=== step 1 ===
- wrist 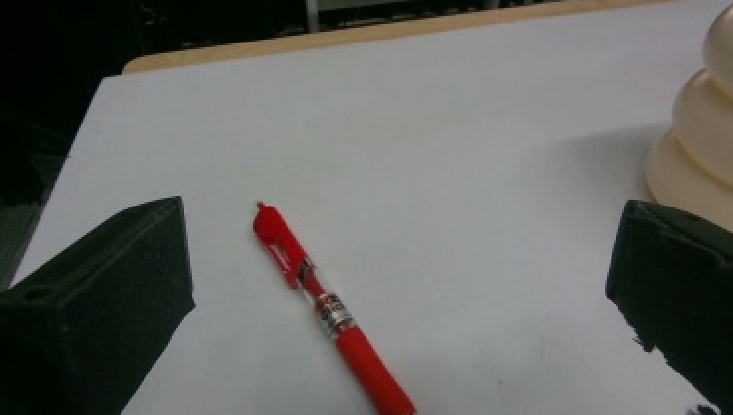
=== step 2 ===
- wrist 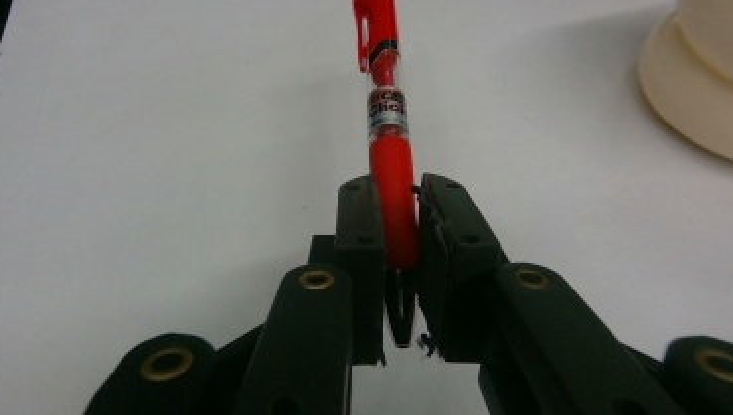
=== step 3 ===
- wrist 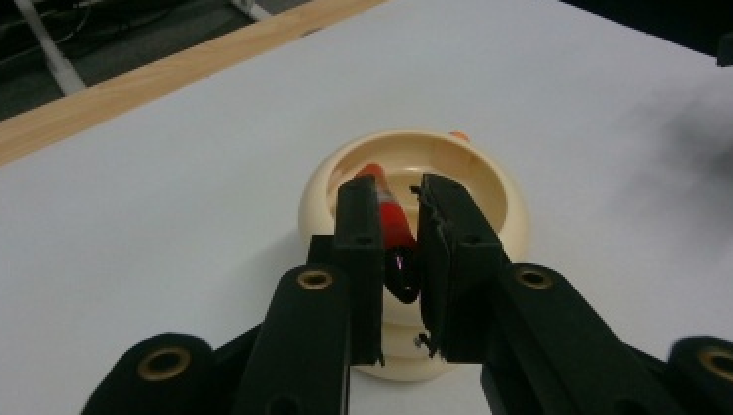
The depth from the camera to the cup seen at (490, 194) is 20 cm.
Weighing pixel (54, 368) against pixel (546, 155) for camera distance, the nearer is pixel (54, 368).
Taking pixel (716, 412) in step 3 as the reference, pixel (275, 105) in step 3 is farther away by 33 cm.
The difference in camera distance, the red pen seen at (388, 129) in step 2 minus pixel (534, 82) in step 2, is -11 cm.
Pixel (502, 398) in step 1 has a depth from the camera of 16 cm.
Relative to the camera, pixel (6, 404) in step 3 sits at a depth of 22 cm.
